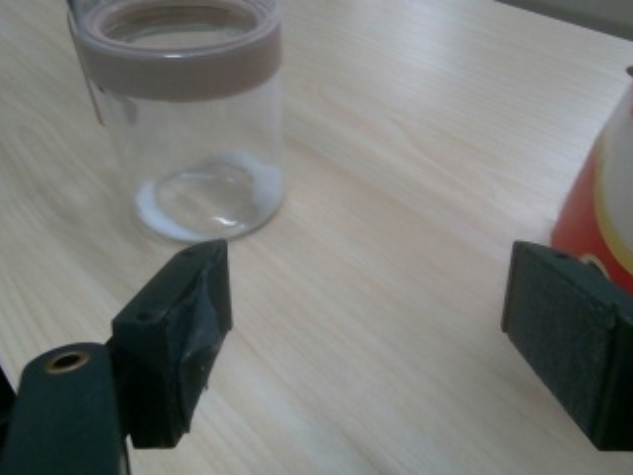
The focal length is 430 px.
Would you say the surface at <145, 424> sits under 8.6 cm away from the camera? Yes
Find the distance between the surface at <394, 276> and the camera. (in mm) It's roughly 202 mm from the lens.
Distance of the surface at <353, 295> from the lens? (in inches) That's 7.6 in.
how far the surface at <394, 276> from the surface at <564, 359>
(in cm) They're about 12.4 cm apart.
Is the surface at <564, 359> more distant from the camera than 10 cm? No
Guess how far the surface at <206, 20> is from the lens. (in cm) I'd say 19.6 cm.
